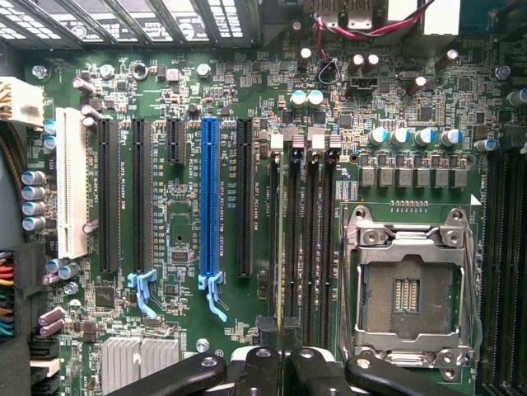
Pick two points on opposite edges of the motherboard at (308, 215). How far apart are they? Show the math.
Physical span ~ 27.4 cm
Endpoints: (29, 217), (483, 215)
Apparent span = sqrt((483 - 29)**2 + (217 - 215)**2) = 454 px
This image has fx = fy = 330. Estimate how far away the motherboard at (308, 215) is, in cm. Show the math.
Distance from the camera = focal length * physical span / apparent span = 330 * 27.4 / 454 = 19.9 cm
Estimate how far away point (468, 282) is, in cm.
18.9
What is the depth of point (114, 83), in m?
0.196
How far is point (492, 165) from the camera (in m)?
0.187
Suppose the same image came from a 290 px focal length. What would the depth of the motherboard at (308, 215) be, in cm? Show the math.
Distance from the camera = focal length * physical span / apparent span = 290 * 27.4 / 454 = 17.5 cm
